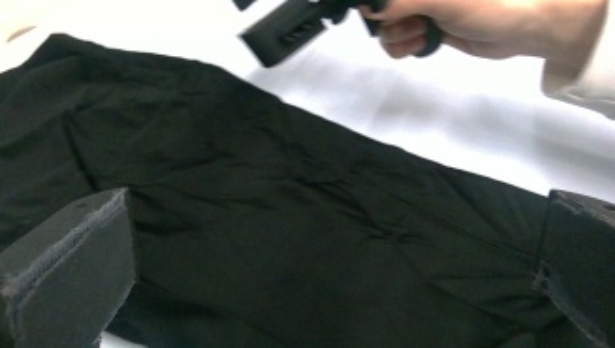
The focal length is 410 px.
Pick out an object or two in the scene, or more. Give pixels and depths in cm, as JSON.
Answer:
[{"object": "garment", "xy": [277, 232], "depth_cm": 23.3}]

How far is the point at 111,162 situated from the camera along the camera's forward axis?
23.8 cm

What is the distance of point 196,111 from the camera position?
27.2 cm

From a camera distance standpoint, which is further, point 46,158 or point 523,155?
point 523,155

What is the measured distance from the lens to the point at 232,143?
26.5 cm

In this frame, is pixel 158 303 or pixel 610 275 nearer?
pixel 610 275

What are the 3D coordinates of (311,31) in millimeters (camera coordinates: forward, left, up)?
(206, -2, 72)

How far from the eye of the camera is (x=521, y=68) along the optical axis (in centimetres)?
38.7

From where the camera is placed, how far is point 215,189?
24.4 centimetres

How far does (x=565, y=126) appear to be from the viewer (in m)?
0.343

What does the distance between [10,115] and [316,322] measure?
228 mm

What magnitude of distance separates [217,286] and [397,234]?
0.110 metres

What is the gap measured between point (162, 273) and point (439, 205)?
6.77 inches

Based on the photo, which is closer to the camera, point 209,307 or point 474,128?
point 209,307

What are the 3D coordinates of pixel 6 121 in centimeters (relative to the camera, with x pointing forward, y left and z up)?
(25.0, 18.9, 3.3)

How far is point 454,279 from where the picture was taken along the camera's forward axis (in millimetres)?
234

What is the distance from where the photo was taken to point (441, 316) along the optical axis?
218mm

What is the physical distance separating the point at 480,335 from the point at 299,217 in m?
0.116
